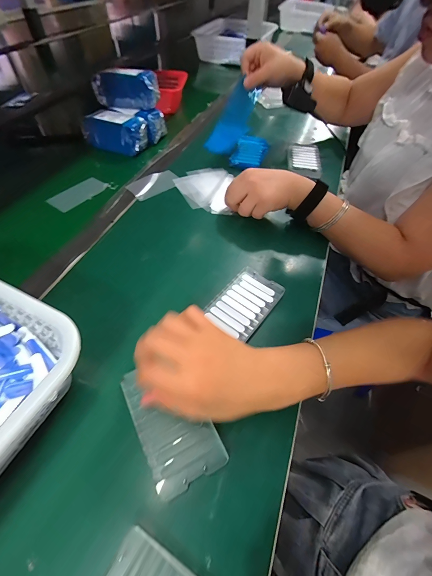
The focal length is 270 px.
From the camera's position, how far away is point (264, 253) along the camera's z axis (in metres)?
0.434

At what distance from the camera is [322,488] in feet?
1.268

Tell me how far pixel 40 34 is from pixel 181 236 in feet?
4.242

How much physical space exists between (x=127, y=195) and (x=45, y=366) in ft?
1.097

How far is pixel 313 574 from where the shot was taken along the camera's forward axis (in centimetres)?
30.8

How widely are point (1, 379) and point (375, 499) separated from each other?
0.473 m

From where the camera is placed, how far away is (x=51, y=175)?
60.3 centimetres

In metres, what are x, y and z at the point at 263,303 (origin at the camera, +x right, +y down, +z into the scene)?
(0.062, 0.021, 0.358)

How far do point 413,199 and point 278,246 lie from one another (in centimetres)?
21.5

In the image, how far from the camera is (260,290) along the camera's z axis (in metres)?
0.373

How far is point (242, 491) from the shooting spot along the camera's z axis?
0.252 m

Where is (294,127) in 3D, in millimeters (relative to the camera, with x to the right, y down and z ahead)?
(217, -445, 750)

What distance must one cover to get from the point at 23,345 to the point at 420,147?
58.4cm

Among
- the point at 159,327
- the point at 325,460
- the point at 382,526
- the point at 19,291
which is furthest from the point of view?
the point at 325,460

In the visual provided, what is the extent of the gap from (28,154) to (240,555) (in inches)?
29.32

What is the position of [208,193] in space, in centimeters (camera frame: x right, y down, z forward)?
(-1.5, -17.9, 51.5)

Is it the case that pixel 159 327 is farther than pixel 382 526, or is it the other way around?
pixel 382 526

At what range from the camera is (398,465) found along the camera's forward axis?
84.7 cm

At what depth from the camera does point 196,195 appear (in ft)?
1.677

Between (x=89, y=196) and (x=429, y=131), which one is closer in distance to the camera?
(x=429, y=131)

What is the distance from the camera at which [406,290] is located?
0.518 metres

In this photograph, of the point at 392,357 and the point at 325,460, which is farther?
the point at 325,460

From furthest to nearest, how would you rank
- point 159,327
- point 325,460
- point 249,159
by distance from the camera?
point 249,159, point 325,460, point 159,327
